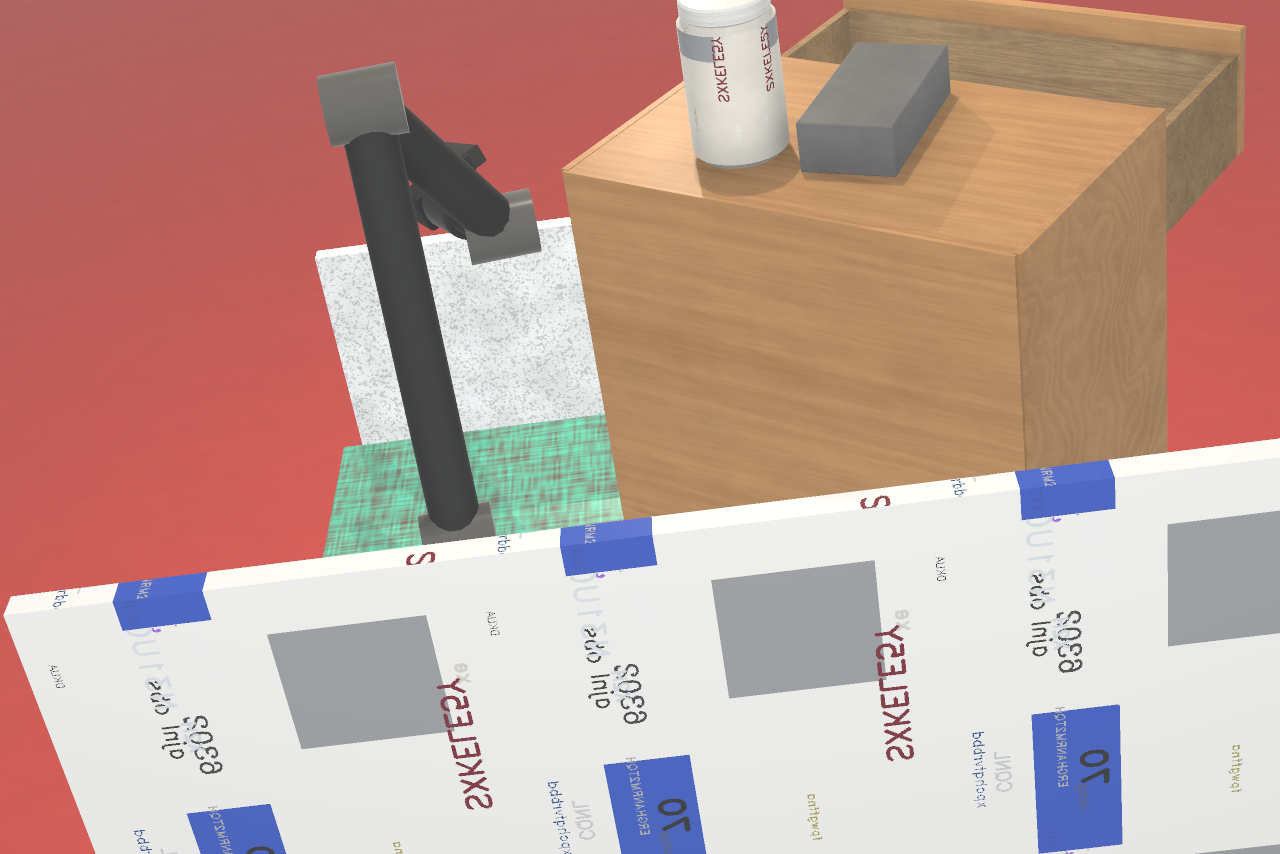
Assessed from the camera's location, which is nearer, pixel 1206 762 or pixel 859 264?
pixel 1206 762

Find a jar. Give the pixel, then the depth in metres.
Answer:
[733,81], 1.613 metres

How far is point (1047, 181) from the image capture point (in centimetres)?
156.7

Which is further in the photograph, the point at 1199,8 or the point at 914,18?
the point at 1199,8

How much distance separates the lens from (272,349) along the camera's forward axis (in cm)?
412.0

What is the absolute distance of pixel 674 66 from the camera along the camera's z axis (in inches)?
198.13

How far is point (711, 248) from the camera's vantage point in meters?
1.648

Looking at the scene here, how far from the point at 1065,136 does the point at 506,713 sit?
64.6cm

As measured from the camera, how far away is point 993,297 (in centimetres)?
150.8

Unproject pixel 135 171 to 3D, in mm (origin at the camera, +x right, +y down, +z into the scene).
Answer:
(-1208, -612, 4958)

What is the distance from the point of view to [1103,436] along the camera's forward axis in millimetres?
1685

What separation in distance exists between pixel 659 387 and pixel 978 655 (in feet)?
1.633

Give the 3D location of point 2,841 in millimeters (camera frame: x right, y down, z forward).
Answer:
(-922, 600, 2996)

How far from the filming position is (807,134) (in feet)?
5.308

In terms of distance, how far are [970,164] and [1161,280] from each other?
22.1cm

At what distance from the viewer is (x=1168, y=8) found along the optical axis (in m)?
4.907

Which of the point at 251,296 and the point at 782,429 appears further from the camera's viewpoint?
the point at 251,296

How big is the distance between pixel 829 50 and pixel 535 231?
329 mm
